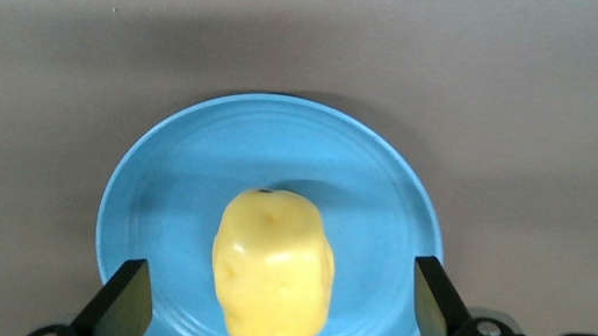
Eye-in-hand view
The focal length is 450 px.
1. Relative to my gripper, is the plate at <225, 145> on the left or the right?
Left
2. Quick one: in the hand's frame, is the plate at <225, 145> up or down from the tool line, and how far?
2.6 cm up
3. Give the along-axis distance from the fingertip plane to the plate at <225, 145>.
9.9 cm
